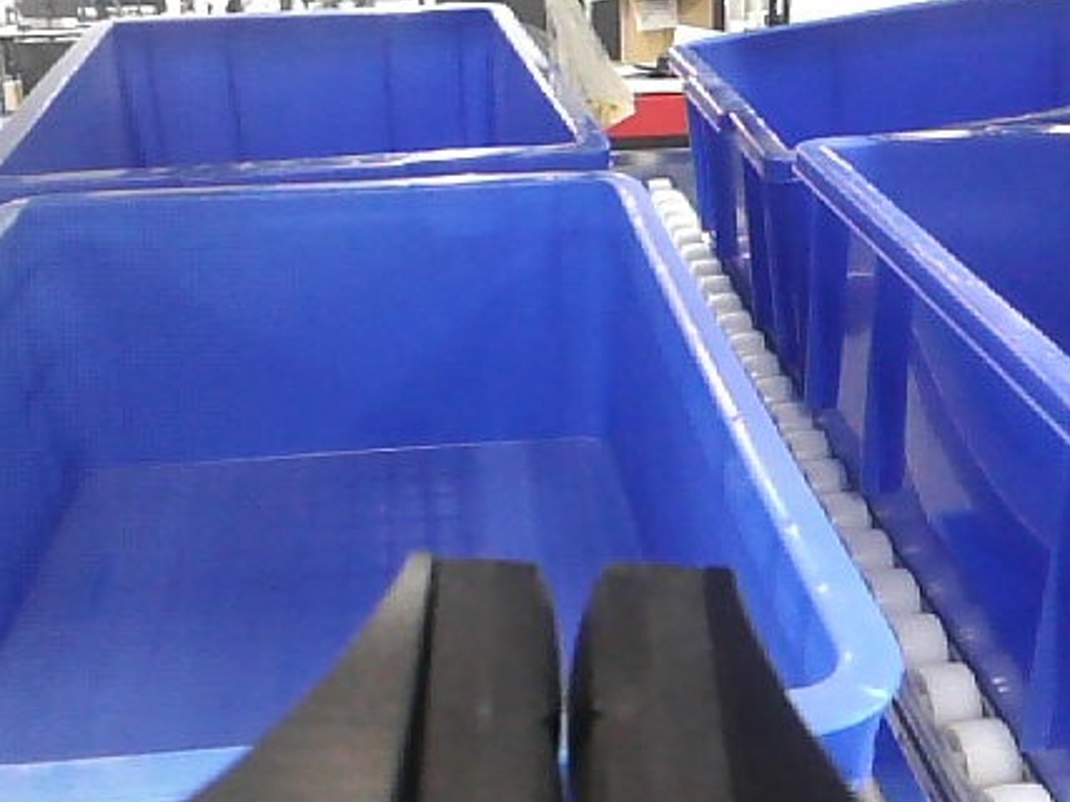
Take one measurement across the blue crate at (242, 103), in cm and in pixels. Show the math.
Actual size ≈ 33.9 cm
Edges: (8, 121), (550, 80)
Apparent size = √((550 - 8)² + (121 - 80)²) = 544 px
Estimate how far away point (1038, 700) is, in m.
0.466
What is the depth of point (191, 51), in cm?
102.5
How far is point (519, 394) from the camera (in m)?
0.684
